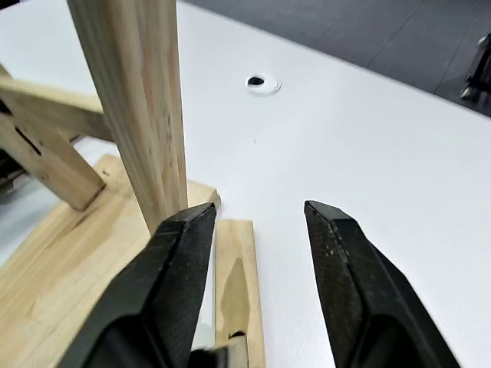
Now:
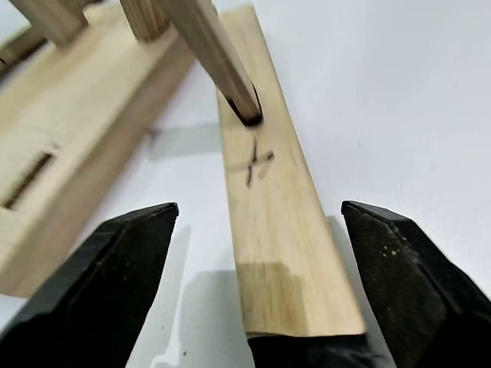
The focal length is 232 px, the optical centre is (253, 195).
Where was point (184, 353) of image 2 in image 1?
out of view
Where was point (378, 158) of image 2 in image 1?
out of view
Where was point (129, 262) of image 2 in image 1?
on the gripper
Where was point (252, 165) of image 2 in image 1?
out of view
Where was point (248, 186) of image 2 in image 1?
out of view
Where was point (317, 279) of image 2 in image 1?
out of view
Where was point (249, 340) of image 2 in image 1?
out of view
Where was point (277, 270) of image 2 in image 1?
out of view
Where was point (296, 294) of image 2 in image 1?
out of view
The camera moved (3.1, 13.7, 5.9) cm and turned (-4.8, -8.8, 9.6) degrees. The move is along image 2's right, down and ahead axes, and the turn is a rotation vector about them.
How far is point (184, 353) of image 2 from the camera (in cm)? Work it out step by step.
In image 1: out of view, so can't triangulate
Depth: about 9.7 cm
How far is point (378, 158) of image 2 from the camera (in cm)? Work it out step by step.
In image 1: out of view, so can't triangulate
Depth: about 11.8 cm
